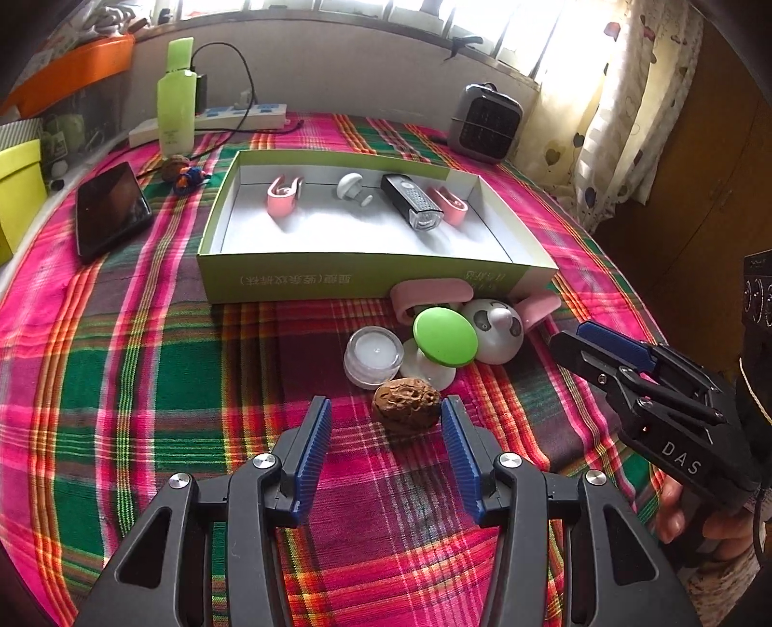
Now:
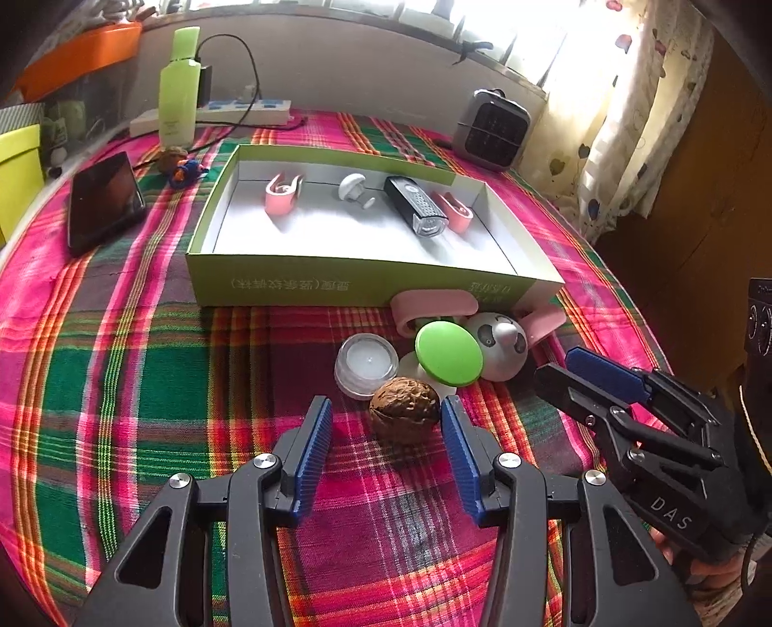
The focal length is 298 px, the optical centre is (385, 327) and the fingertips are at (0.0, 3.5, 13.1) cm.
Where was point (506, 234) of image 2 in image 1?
[501, 224]
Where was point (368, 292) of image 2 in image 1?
[368, 284]
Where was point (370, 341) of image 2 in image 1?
[376, 333]
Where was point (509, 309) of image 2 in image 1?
[504, 295]
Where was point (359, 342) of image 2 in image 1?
[366, 335]
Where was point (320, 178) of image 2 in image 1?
[319, 179]
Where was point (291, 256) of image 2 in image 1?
[295, 253]
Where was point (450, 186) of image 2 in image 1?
[445, 181]
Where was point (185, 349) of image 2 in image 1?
[198, 344]
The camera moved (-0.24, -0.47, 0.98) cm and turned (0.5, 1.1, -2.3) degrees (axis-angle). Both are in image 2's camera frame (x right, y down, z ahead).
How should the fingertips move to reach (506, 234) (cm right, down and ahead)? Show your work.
In image 1: (501, 224)
Lens distortion: too large to triangulate
Depth by eye ≈ 24.7 cm
Right of the camera ≈ 11.1 cm
Down from the camera ≈ -8.6 cm
From the fingertips = (right, down, depth) - fingertips = (11.1, -8.6, 24.7) - (0.0, 3.5, 13.1) = (11.1, -12.1, 11.6) cm
Between the fingers? no
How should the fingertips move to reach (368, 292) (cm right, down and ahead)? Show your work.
In image 1: (368, 284)
Lens distortion: small
Without the rotation = (368, 284) rotated by (-0.5, -1.1, 2.3) degrees = (364, 286)
Disparity in y = 286 - 292 = -6 px, too small to triangulate
Depth by eye ≈ 15.4 cm
Right of the camera = (x - centre x) * depth / focal length = (368 - 385) * 15.4 / 298 = -0.9 cm
Down from the camera = (y - centre y) * depth / focal length = (292 - 327) * 15.4 / 298 = -1.8 cm
From the fingertips = (right, down, depth) - fingertips = (-0.9, -1.8, 15.4) - (0.0, 3.5, 13.1) = (-0.9, -5.3, 2.3) cm
Between the fingers? no
